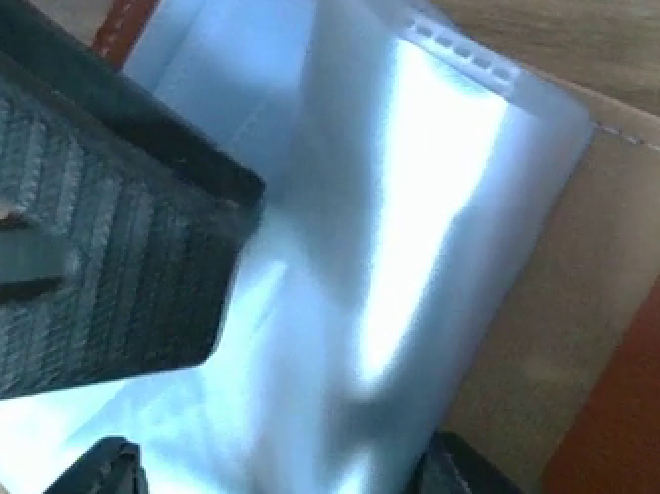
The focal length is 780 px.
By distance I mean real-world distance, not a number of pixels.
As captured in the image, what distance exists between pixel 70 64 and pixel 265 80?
0.093 feet

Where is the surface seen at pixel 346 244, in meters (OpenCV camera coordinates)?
(0.002, 0.000, 0.094)

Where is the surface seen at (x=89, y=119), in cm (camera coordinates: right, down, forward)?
(-2.2, -1.2, 6.9)

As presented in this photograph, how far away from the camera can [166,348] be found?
0.073 m

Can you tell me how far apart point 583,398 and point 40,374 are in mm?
63

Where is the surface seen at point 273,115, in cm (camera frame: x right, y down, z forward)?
(-0.8, -1.9, 11.3)

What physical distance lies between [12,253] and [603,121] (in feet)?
0.275

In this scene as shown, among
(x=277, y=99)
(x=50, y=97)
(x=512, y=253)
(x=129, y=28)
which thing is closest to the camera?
(x=50, y=97)

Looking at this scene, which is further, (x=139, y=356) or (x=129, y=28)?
(x=129, y=28)

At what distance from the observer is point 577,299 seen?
0.319 feet

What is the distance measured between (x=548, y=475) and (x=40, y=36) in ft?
0.293

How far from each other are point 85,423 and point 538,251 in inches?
2.94

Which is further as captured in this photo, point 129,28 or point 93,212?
point 129,28

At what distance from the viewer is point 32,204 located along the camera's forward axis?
0.065 m

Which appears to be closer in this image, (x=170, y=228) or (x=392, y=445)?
(x=170, y=228)

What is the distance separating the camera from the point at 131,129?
0.356 ft

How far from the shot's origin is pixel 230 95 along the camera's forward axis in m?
0.117

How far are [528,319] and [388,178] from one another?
28 mm

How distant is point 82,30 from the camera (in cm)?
14.6

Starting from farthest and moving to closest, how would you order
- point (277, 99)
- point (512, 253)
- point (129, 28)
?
point (129, 28)
point (277, 99)
point (512, 253)

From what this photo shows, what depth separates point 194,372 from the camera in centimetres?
11.3

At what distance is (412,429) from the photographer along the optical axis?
94 mm

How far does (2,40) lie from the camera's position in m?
0.106
